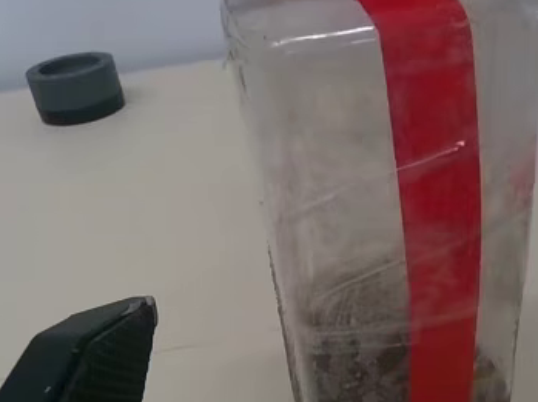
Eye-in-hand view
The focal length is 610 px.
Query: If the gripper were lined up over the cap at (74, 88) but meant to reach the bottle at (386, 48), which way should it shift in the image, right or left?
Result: Right.
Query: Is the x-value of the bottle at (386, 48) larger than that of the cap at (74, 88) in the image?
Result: Yes.
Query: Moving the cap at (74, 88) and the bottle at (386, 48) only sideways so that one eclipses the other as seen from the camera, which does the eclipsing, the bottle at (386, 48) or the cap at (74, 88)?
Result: The bottle.
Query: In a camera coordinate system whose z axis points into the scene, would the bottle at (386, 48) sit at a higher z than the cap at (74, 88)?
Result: No.
